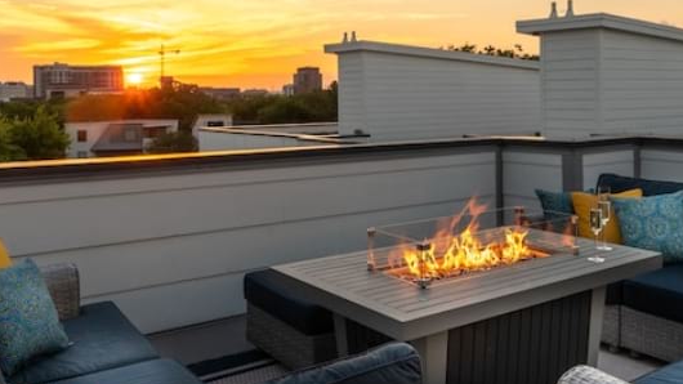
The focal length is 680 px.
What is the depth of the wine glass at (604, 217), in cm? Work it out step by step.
Edges: (599, 192), (609, 243)
True span ≈ 28.7 cm
Span in the image = √((609 − 599)² + (243 − 192)²) = 52 px
Distance from the camera = focal length × true span / span in the image = 680 × 28.7 / 52 = 375.3 cm
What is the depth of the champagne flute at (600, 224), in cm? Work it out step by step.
Edges: (598, 202), (598, 242)
True span ≈ 22.6 cm
Span in the image = 242 − 202 = 40 px
Distance from the camera = focal length × true span / span in the image = 680 × 22.6 / 40 = 384.2 cm
